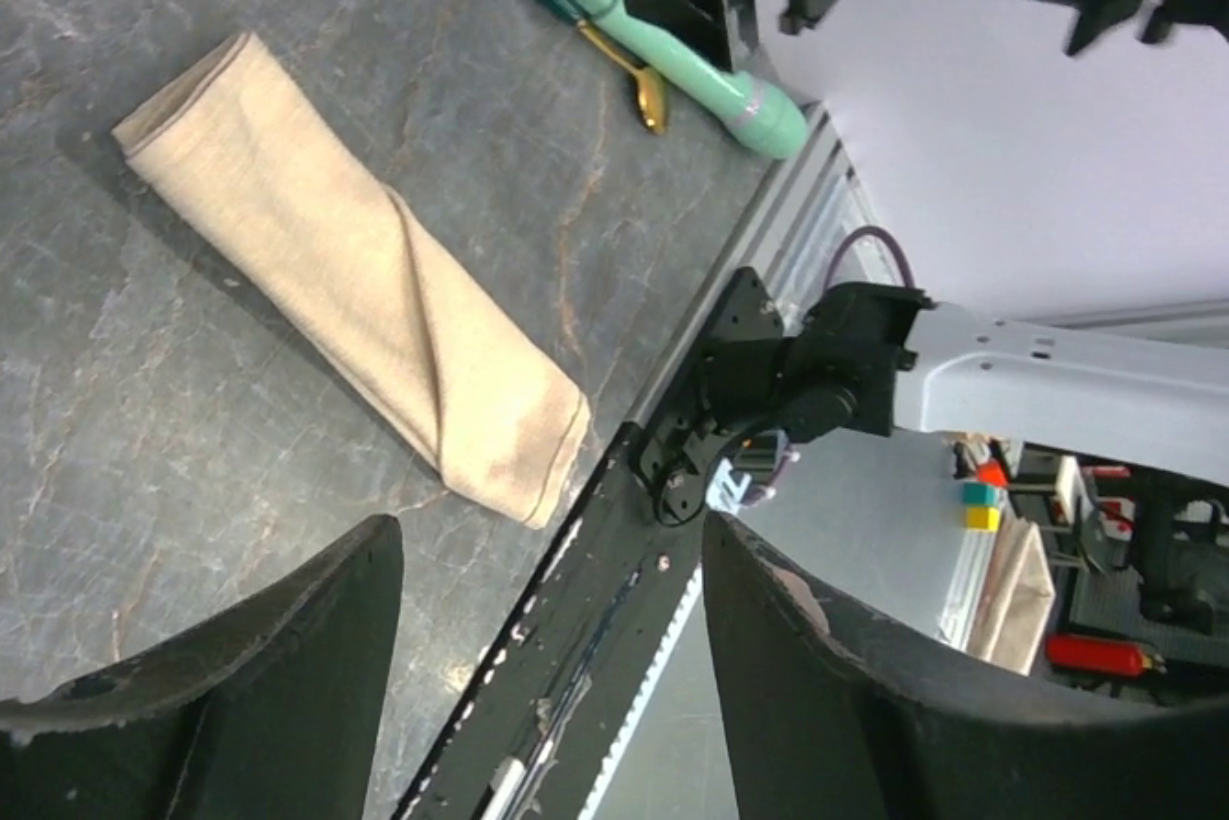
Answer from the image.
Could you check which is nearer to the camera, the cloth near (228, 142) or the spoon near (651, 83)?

The cloth

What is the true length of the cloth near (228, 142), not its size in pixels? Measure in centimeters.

25.7 centimeters

